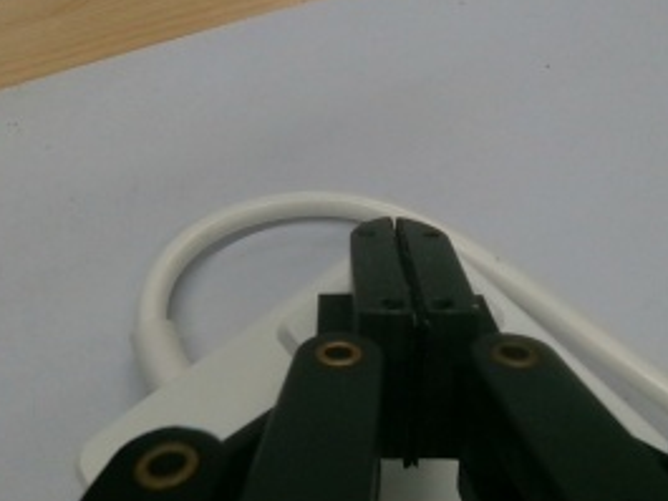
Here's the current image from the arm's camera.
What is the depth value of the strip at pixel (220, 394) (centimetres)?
Roughly 10.3 cm from the viewpoint.

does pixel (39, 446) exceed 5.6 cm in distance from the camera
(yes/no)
Yes

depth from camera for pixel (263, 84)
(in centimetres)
18.5 cm.

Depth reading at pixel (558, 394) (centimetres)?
6.4 cm.

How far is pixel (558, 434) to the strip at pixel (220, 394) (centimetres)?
Just about 6.4 cm.

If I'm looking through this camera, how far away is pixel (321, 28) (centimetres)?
Somewhere near 20.1 cm.

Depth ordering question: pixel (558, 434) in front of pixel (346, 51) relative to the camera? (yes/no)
Yes

